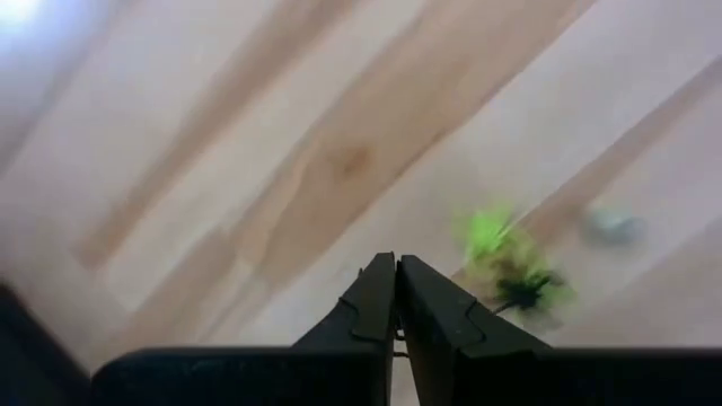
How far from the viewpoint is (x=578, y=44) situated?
13.3 centimetres

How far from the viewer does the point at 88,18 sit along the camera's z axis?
163mm

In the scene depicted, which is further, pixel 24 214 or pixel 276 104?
pixel 24 214

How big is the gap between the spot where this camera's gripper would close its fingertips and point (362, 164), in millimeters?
57

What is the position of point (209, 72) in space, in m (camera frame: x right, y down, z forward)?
(-0.067, -0.058, 0.157)

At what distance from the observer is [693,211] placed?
0.135m

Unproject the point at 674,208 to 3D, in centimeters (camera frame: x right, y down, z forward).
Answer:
(11.6, 0.1, 13.6)

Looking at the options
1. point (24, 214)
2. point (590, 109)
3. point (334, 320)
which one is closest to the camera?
point (334, 320)

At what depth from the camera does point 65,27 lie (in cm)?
16.5

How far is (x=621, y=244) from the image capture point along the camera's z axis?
14.1 cm

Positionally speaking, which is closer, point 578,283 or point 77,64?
point 578,283

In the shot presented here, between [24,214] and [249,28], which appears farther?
[24,214]

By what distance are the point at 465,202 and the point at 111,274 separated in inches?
6.87

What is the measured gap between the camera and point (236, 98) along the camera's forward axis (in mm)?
157

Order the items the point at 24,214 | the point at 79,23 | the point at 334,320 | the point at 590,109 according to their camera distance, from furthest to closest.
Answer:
the point at 24,214 → the point at 79,23 → the point at 590,109 → the point at 334,320

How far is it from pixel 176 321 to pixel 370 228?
109mm

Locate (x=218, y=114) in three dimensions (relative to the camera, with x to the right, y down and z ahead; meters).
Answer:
(-0.064, -0.040, 0.159)

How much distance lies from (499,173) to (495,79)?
0.118ft

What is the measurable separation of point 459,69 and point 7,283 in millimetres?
251

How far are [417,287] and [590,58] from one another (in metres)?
0.113

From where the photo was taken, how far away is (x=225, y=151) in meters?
0.162

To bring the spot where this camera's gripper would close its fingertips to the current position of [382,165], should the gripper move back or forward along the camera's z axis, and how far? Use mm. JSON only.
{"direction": "forward", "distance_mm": 42}

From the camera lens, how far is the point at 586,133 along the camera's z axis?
0.137 metres

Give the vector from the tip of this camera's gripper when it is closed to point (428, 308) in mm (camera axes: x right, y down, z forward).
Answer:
(3, 2, -36)

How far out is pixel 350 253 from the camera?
159 millimetres

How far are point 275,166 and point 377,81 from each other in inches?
2.20

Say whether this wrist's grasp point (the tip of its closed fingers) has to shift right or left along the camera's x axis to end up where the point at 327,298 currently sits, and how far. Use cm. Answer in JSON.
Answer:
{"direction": "left", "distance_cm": 2.6}
